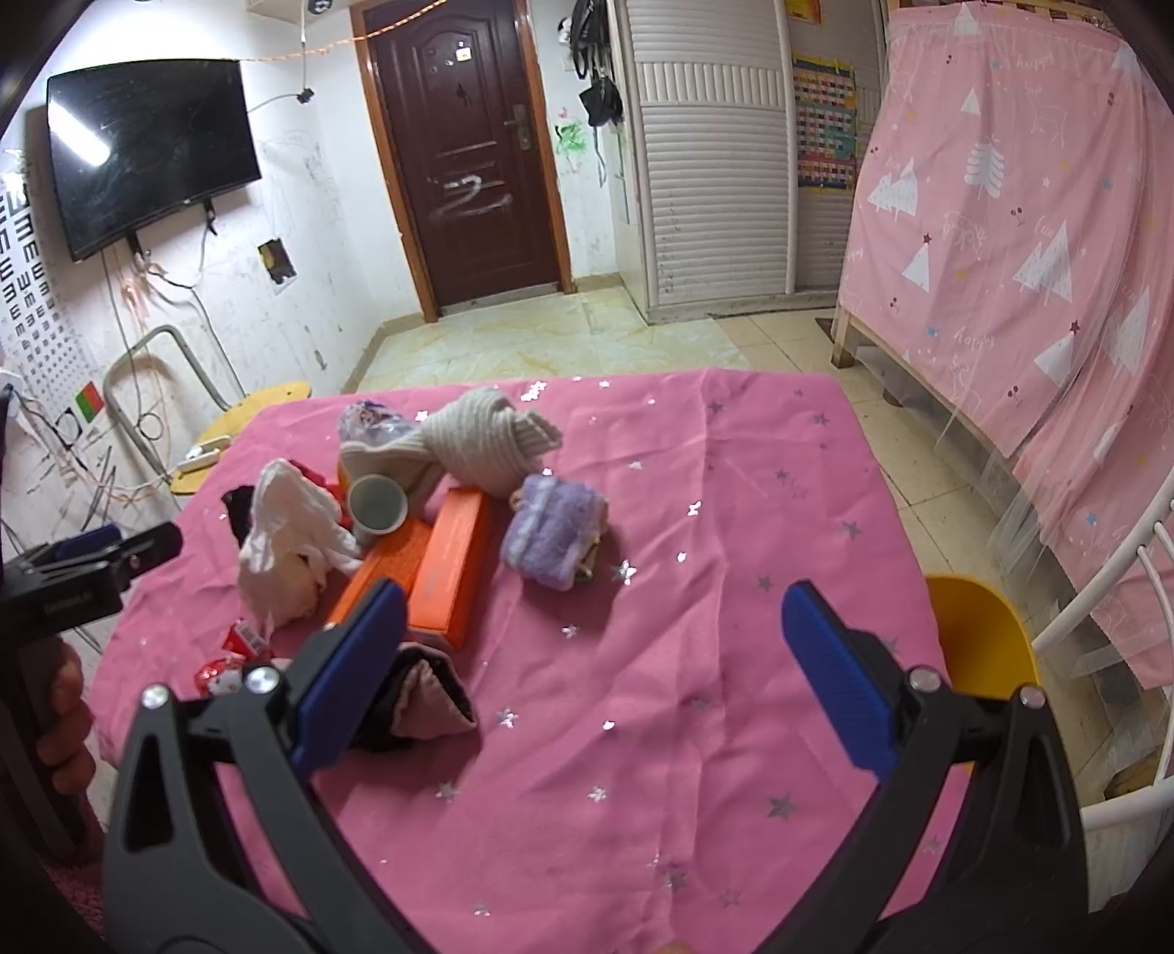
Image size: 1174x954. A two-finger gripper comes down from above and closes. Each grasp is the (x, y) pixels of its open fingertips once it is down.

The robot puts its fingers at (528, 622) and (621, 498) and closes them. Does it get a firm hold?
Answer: Yes

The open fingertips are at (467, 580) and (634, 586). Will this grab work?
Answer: No

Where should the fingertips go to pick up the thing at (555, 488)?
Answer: [[500, 537], [613, 555]]

